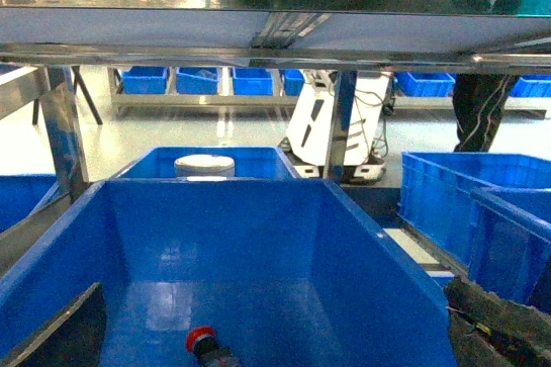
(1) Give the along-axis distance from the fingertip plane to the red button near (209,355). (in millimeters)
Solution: 229 mm.
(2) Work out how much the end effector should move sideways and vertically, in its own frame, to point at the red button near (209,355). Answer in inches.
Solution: 1.3 in to the left, 11.4 in down.
